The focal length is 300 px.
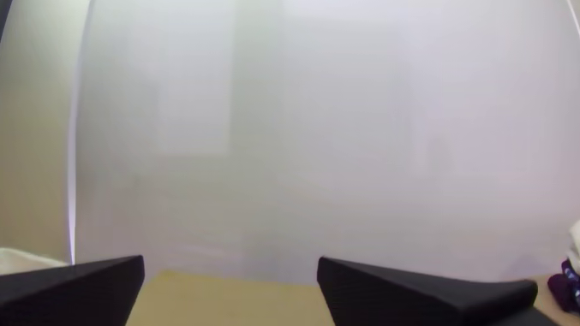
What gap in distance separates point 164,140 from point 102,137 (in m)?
0.188

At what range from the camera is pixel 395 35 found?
66.6cm

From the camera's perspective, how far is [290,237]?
662 mm

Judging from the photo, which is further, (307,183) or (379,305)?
(307,183)

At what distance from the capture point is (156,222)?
65.7 centimetres

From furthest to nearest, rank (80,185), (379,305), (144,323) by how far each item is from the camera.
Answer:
(80,185)
(144,323)
(379,305)

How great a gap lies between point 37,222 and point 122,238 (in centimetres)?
35.5

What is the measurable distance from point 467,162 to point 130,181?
862 mm

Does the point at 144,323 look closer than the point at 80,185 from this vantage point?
Yes

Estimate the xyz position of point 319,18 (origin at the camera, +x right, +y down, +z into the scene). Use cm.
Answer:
(8.7, -35.2, 66.2)

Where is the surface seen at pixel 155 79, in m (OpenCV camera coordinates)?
(-0.322, -0.216, 0.657)

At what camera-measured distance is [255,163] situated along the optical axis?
2.167ft

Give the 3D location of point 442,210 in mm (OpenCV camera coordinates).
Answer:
(391, 109, 670)

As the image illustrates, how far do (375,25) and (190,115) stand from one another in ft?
1.675

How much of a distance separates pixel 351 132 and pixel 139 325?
1.850ft

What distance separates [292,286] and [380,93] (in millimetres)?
468

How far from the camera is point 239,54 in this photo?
25.95 inches

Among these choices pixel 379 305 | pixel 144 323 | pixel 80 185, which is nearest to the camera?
pixel 379 305

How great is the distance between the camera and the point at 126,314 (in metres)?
0.077

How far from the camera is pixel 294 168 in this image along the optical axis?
0.662 metres

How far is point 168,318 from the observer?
1.041ft

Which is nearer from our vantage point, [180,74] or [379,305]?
[379,305]

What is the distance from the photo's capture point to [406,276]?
0.072 meters
